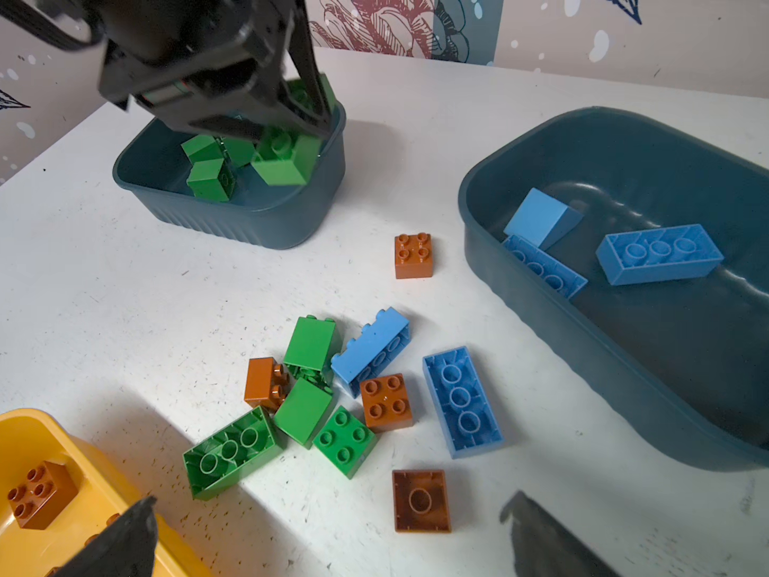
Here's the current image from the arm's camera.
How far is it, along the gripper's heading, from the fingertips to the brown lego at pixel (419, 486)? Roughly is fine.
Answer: ~0.09 m
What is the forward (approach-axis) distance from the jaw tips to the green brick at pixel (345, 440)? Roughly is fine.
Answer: ~0.12 m
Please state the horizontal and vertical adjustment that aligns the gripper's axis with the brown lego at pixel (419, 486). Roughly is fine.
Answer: right 0.05 m / down 0.10 m
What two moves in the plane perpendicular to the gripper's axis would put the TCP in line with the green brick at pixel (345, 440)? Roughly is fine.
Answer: right 0.01 m / down 0.09 m
